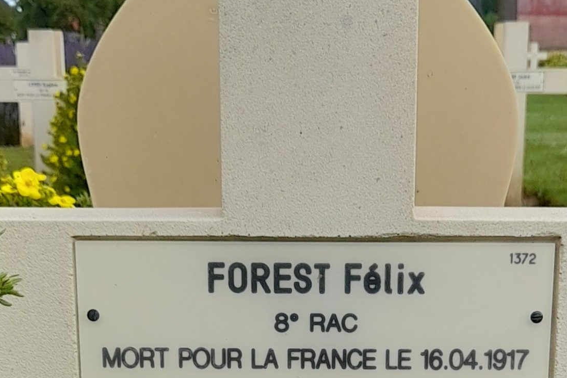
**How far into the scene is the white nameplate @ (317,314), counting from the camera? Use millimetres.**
990 millimetres

